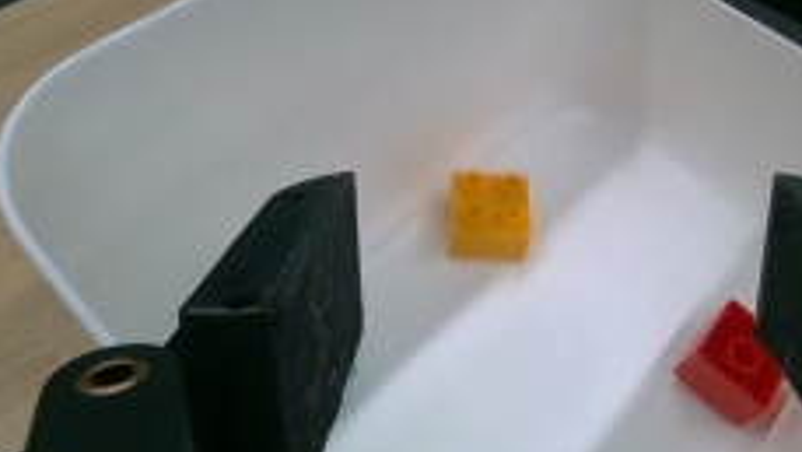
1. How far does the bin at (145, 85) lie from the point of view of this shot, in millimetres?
176 mm
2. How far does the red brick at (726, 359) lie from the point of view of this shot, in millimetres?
272 mm
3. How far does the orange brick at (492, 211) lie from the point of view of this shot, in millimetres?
305 mm
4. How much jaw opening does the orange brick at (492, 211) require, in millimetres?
32 mm
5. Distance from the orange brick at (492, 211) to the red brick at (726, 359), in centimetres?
10.4 cm
